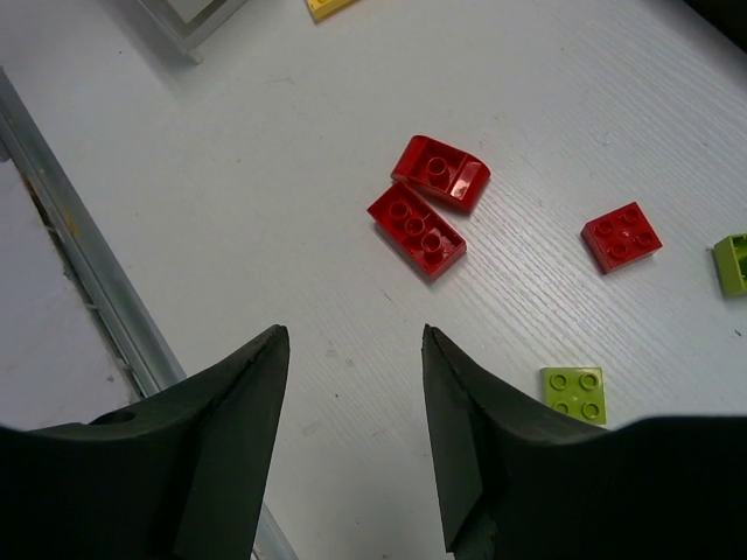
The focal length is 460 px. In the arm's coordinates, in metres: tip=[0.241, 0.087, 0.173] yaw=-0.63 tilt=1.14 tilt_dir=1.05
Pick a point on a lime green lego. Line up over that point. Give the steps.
Lime green lego: pixel (574, 390)
Going straight down, the gripper lands at: (421, 368)
Error right in the picture ≈ 0.091 m
Error up in the picture ≈ -0.015 m
Picture right, in the arm's axes = (cos(yaw), sin(yaw)) = (cos(-0.63), sin(-0.63)) = (0.808, -0.589)
Picture up, in the arm's axes = (-sin(yaw), cos(yaw)) = (0.589, 0.808)
Move = error right × picture right + error up × picture up = 0.091 × (0.808, -0.589) + (-0.015) × (0.589, 0.808) = (0.065, -0.066) m
New position = tip + move = (0.241, 0.087) + (0.065, -0.066) = (0.306, 0.021) m
Length of the move = √(0.065² + (-0.066)²) = 0.093 m
Already lined up (within 0.02 m)? 0.093 ≥ 0.02, so no
